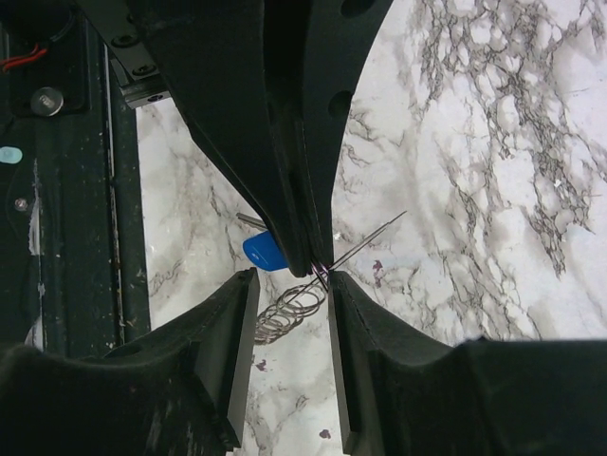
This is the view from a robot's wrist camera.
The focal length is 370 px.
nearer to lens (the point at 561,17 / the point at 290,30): the point at 290,30
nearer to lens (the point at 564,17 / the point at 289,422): the point at 289,422
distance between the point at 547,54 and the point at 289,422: 44.1 cm
